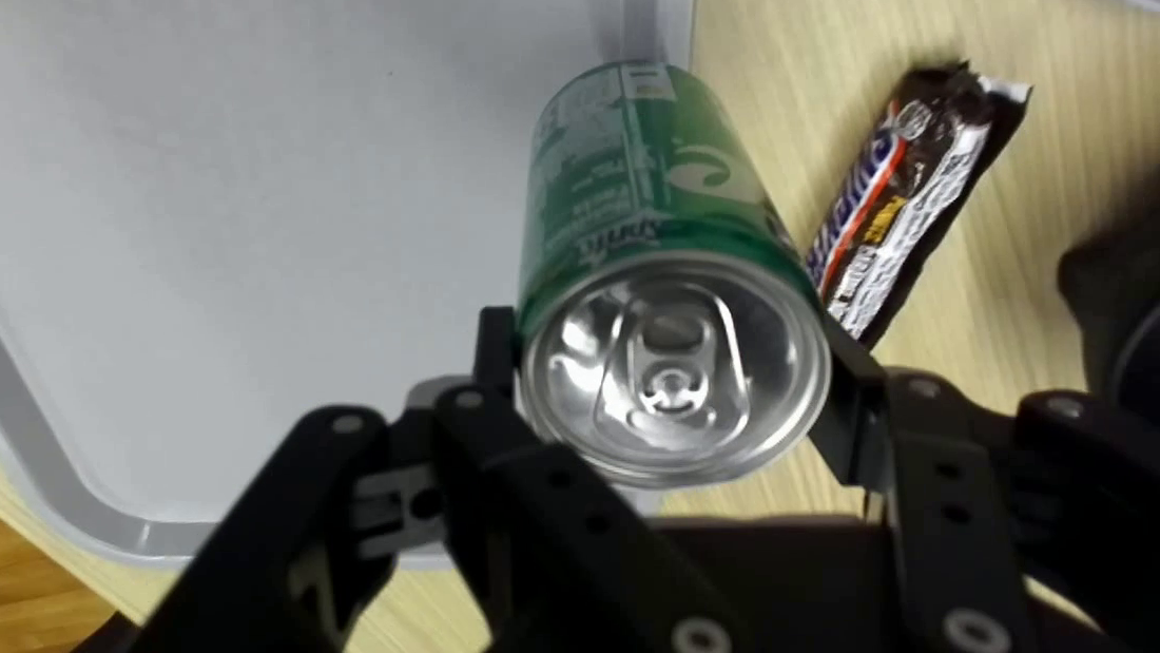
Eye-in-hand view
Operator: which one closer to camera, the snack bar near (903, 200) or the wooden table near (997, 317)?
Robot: The snack bar.
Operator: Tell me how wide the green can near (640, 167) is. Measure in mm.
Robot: Roughly 53 millimeters.
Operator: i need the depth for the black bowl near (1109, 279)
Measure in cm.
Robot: Roughly 25.5 centimeters.
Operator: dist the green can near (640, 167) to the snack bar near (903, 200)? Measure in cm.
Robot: Roughly 14.2 centimeters.
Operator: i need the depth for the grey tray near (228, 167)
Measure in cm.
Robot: Roughly 28.3 centimeters.
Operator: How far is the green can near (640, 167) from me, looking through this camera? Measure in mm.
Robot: Roughly 155 millimeters.
